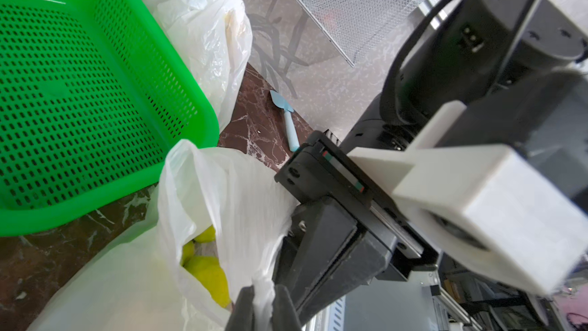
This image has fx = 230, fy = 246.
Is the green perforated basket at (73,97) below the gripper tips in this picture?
No.
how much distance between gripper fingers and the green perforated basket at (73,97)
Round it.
The green perforated basket is 37cm away.
